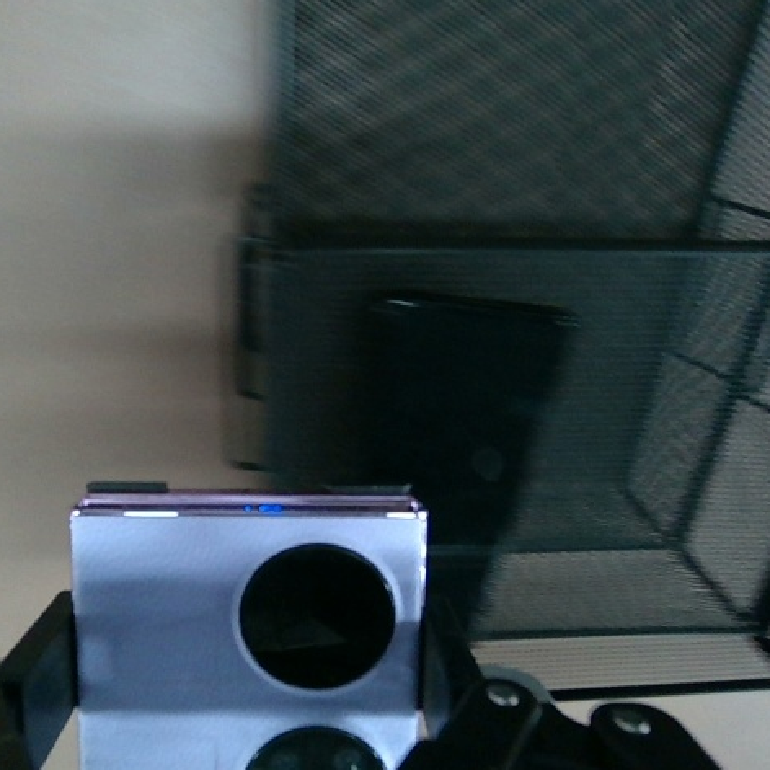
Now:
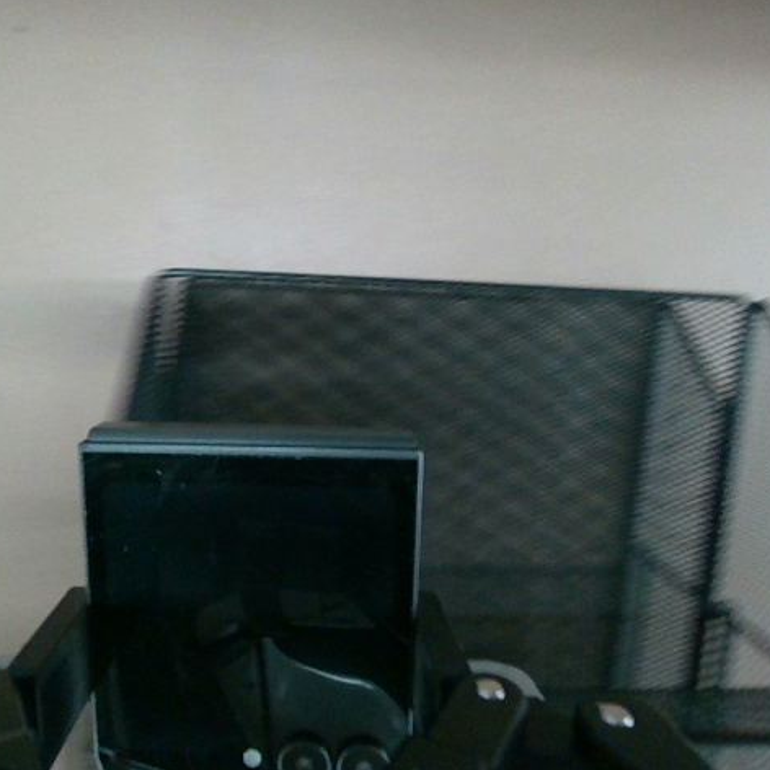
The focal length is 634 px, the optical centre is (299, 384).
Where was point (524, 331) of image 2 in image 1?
out of view
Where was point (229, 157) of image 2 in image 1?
out of view
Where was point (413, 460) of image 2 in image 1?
moved
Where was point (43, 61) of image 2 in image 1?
out of view
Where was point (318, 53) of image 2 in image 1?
out of view
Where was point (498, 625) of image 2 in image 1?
[568, 280]
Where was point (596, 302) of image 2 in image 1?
out of view
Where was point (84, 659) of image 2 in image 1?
on the gripper
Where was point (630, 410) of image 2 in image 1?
[734, 43]
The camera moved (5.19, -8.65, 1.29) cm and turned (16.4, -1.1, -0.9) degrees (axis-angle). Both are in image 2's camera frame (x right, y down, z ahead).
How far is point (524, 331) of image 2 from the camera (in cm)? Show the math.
Match in image 1: out of view, so can't triangulate
Depth by eye ≈ 32.5 cm
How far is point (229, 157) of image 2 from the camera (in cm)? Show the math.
Match in image 1: out of view, so can't triangulate
Depth by eye ≈ 30.7 cm
